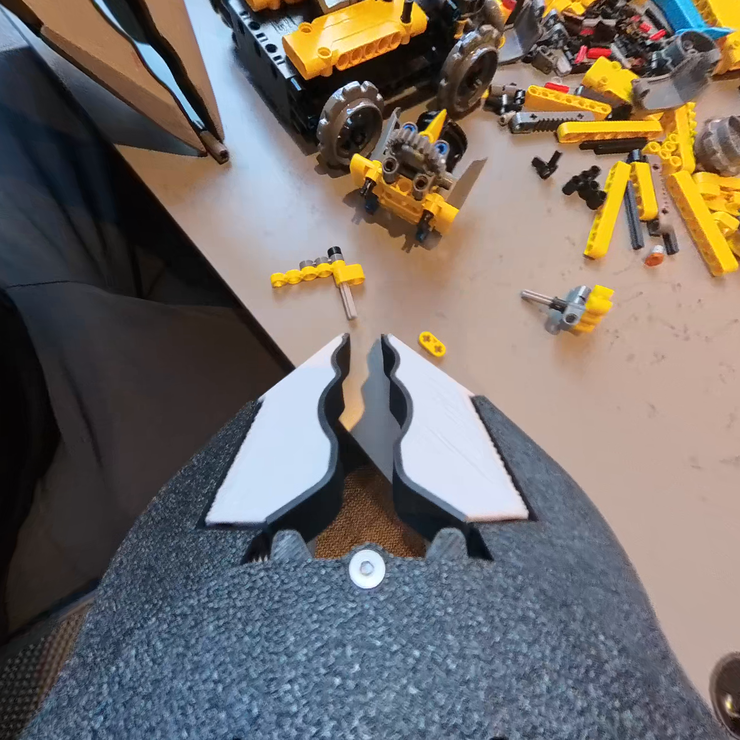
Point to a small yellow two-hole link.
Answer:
(432, 343)

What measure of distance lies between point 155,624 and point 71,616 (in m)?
0.188

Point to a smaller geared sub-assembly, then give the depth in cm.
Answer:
(408, 176), 14.4 cm

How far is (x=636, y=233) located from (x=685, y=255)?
3.6cm

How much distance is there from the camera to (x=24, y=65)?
0.317m

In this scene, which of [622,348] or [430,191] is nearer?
[430,191]

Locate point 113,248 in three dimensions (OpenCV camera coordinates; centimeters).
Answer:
(-27.2, -13.0, 33.0)

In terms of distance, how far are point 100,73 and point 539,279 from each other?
0.231 m

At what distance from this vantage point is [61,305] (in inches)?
9.89

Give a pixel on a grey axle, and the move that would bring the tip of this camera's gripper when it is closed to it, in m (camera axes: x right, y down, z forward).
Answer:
[349,301], offset (-0.010, -0.021, 0.007)

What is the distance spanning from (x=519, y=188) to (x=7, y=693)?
0.373m

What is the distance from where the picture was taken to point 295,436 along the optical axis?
82 mm

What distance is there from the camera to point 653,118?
7.98 inches

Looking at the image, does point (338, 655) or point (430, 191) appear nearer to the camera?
point (338, 655)

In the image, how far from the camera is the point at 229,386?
0.243 meters

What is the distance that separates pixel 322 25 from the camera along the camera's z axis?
151 mm

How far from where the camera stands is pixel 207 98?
0.521 feet

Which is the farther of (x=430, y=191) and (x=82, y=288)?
(x=82, y=288)

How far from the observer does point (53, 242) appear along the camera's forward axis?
28.2cm

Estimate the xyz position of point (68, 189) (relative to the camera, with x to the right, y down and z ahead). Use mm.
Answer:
(-297, -177, 305)
